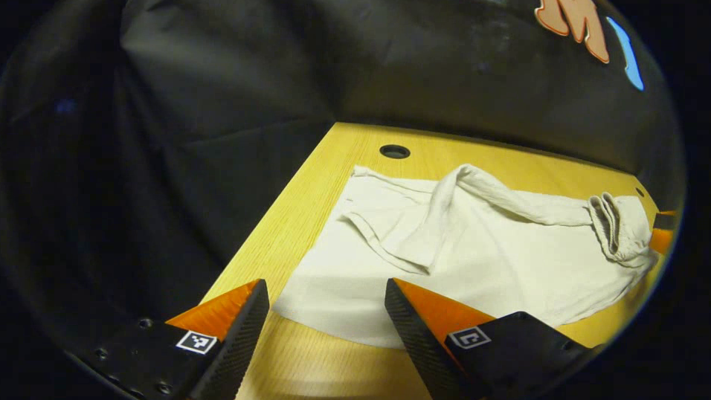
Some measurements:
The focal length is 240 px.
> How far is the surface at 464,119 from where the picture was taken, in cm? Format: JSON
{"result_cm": 43.2}
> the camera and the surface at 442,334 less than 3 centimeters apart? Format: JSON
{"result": false}
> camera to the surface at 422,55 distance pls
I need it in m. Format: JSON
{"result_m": 0.332}
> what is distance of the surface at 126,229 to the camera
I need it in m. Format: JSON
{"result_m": 0.342}
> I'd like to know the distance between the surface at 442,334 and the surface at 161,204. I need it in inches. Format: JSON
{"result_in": 23.0}
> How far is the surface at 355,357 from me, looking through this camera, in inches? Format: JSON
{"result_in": 5.2}
